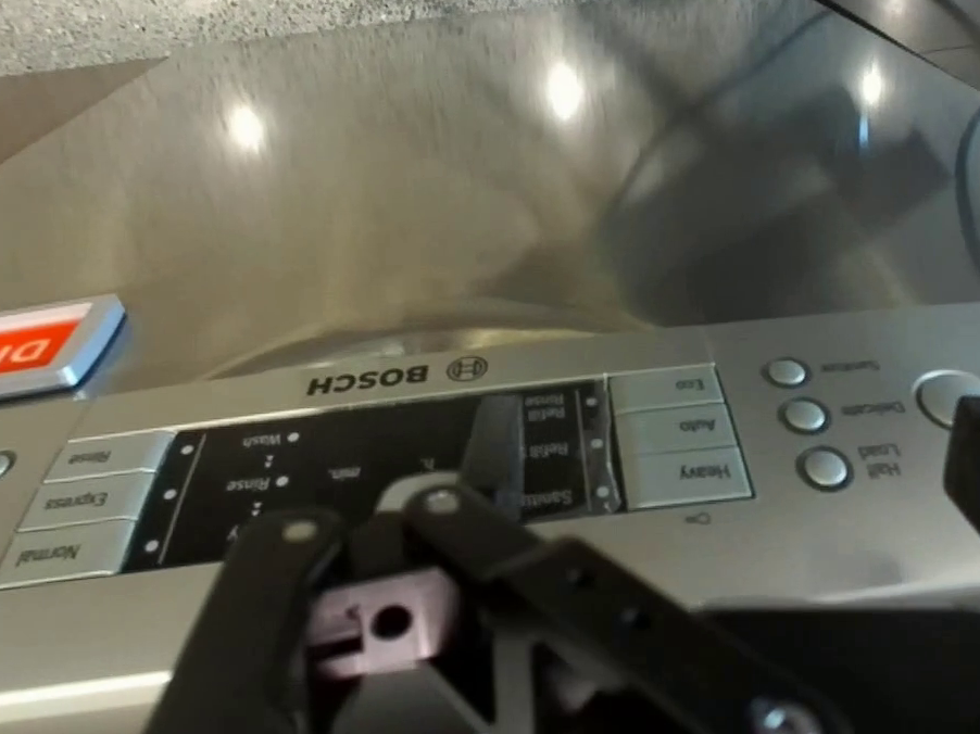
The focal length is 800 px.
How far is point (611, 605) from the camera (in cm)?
8.6
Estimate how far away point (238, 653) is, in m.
0.09
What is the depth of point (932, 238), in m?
0.31
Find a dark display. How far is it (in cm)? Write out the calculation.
Pixel: (216, 475)
Endpoints: (147, 501), (611, 444)
Span in the image = sqrt((611 - 147)**2 + (501 - 444)**2) = 467 px
Real span ~ 11.8 cm
Depth = focal length * real span / span in the image = 800 * 11.8 / 467 = 20.2 cm
